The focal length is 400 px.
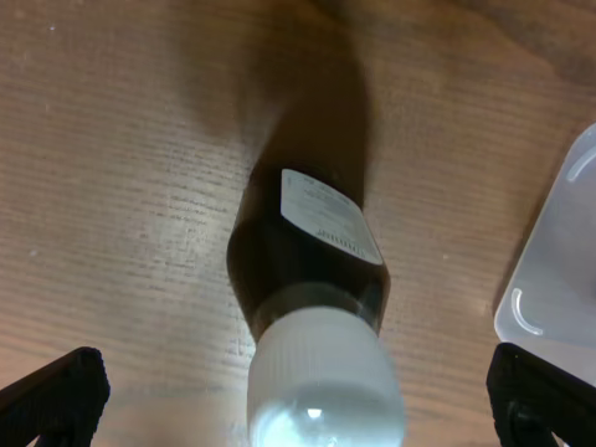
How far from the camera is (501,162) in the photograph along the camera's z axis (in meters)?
0.169

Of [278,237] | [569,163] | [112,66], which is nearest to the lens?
[278,237]

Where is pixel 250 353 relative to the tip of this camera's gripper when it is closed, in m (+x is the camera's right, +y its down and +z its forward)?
(-0.021, 0.032, 0.110)

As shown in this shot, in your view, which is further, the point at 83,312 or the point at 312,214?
the point at 83,312

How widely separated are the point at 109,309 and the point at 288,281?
13.2cm

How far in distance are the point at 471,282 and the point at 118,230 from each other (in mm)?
164

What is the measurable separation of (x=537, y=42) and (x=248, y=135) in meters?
0.114

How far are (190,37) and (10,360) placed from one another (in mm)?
185

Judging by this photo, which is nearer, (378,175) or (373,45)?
(373,45)

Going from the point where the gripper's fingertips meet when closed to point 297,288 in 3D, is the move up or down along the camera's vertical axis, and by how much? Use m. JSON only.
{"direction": "up", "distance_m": 0.018}

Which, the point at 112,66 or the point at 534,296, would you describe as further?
the point at 534,296

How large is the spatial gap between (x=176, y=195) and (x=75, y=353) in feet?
0.310

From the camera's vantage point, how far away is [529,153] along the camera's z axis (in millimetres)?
168

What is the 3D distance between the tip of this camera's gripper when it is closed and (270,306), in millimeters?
15

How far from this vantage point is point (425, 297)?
195 millimetres

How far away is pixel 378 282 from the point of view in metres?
0.111

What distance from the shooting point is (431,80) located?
156mm

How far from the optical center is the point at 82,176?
0.166 metres

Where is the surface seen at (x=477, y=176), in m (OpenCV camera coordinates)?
(0.076, -0.020, 0.171)

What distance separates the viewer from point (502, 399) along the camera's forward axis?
0.090 metres

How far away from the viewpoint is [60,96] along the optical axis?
15.3cm

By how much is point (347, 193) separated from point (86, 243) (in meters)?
0.118

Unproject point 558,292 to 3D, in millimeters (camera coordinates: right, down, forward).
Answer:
(125, 33, 196)

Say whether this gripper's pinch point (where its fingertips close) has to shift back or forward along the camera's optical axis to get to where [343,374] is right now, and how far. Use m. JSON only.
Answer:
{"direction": "back", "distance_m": 0.026}

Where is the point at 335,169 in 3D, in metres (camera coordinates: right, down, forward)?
(0.016, -0.022, 0.168)

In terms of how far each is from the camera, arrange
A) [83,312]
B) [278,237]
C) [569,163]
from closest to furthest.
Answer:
[278,237] → [569,163] → [83,312]

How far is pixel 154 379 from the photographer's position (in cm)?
21.0
